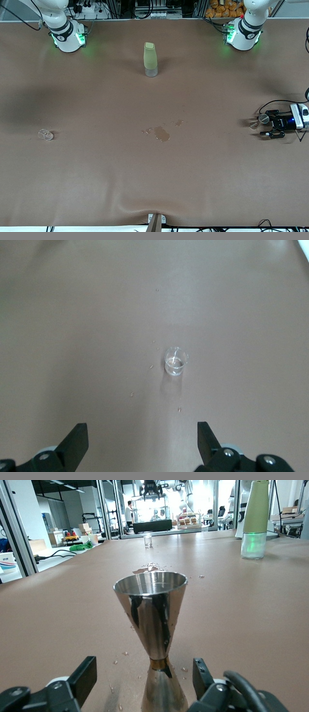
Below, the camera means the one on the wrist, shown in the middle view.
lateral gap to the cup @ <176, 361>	65 millimetres to the right.
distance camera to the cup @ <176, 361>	460 millimetres.
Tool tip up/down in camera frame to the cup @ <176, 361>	Up.
